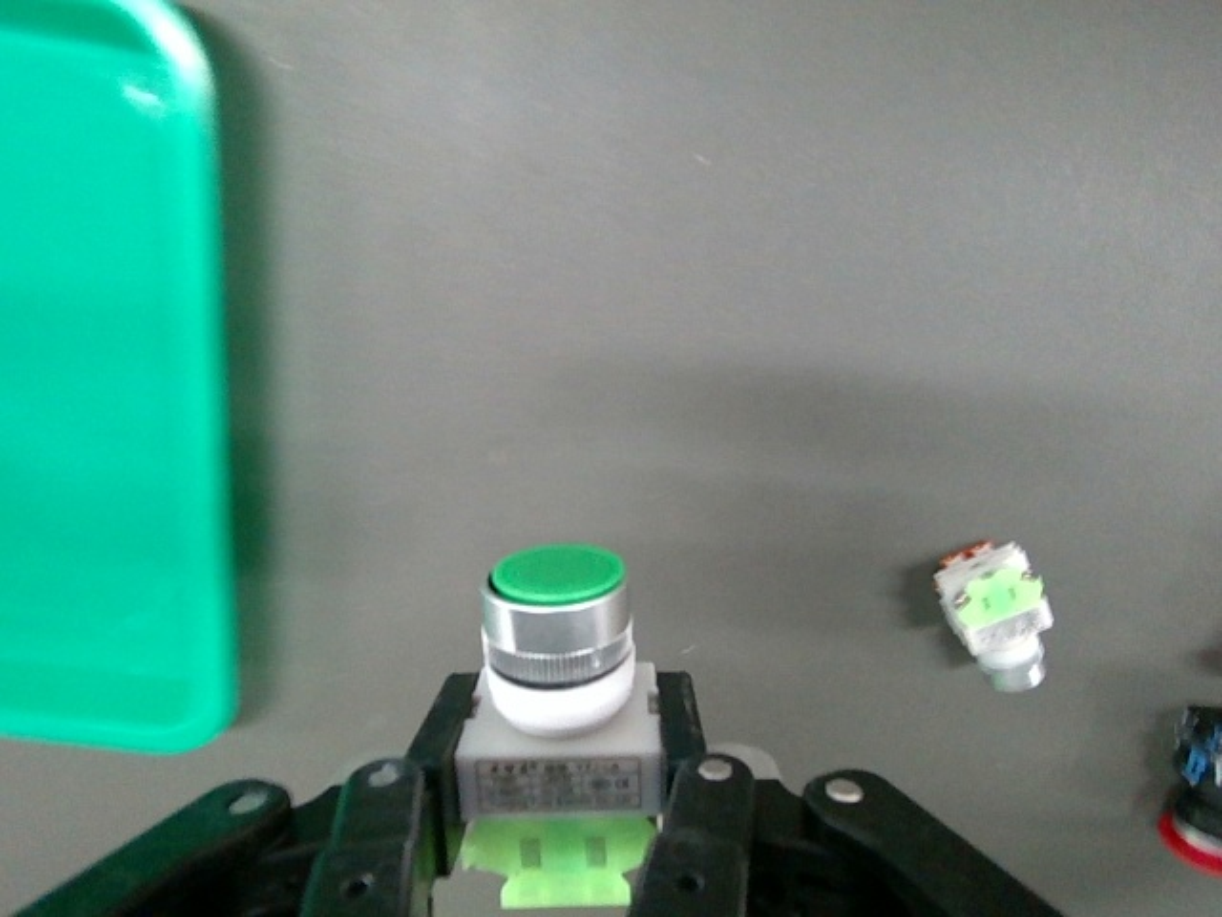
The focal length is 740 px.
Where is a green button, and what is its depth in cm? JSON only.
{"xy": [548, 574], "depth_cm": 13.7}
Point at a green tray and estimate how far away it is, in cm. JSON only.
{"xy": [117, 577], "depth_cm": 35.5}
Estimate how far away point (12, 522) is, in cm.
34.6
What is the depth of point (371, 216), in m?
0.300
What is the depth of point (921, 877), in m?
0.091
